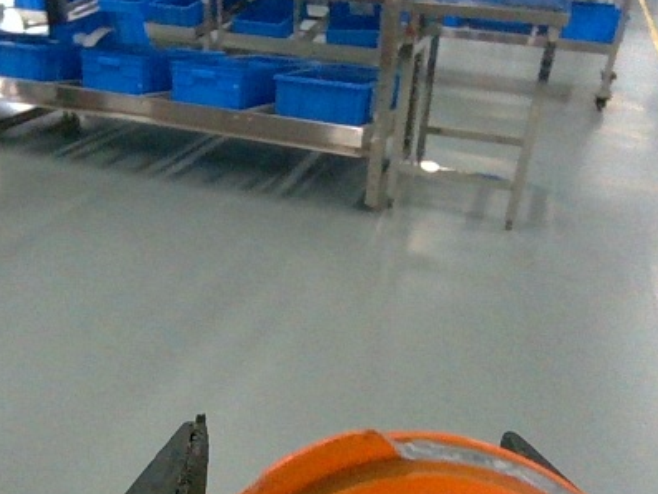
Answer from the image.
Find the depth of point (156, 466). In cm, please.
~7.8 cm

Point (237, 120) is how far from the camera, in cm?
~253.6 cm

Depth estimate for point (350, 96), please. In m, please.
~2.414 m

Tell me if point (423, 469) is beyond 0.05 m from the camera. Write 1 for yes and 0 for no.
1

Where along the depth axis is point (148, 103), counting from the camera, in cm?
~263.1 cm

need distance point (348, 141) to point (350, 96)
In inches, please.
~6.1 in

